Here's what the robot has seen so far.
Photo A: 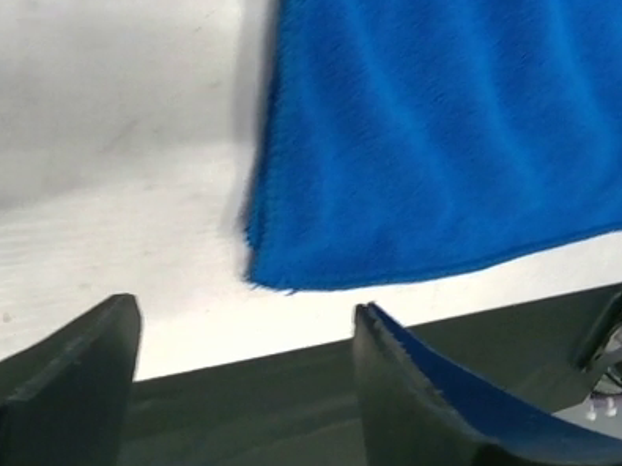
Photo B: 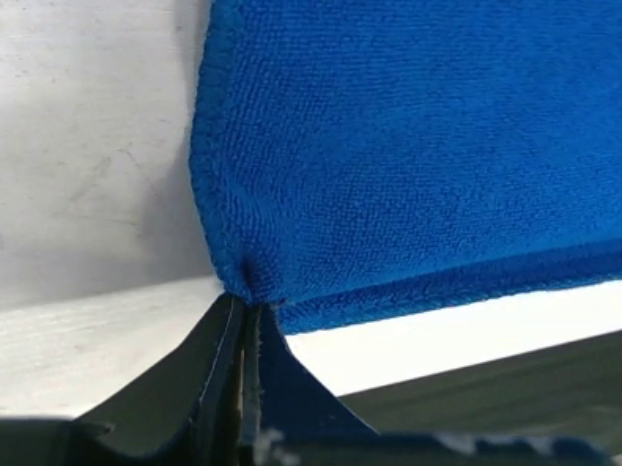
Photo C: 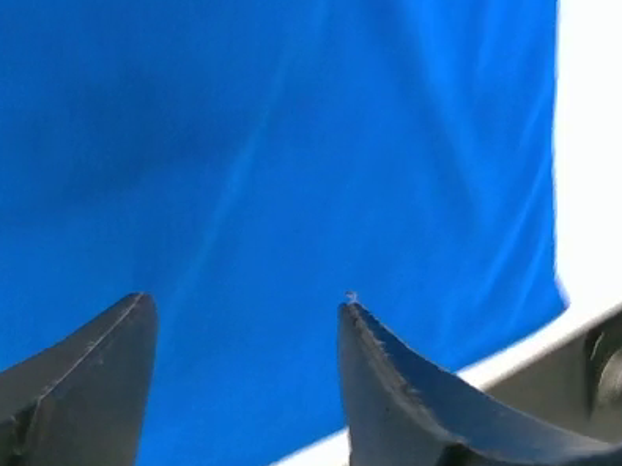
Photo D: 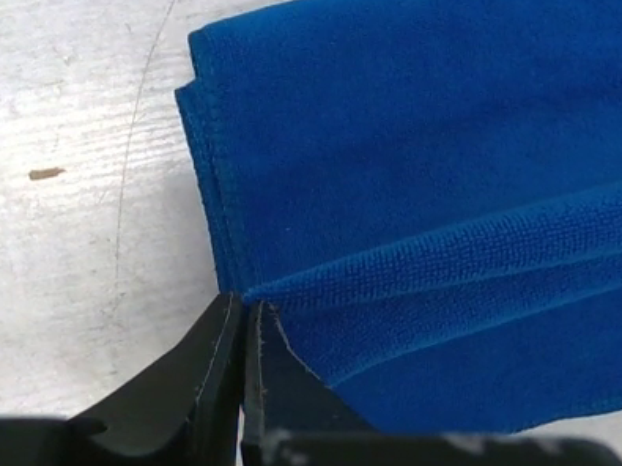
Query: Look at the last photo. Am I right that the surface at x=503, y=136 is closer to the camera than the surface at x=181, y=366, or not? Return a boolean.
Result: False
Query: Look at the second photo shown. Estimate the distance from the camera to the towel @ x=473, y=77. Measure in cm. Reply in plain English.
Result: The camera sees the towel @ x=473, y=77 at a depth of 14.7 cm.
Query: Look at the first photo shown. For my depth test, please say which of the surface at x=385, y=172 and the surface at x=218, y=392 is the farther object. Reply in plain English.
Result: Looking at the surface at x=385, y=172 and the surface at x=218, y=392, the one further back is the surface at x=218, y=392.
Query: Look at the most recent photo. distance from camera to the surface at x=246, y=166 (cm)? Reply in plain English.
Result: From where the picture was taken, the surface at x=246, y=166 is about 22.2 cm away.
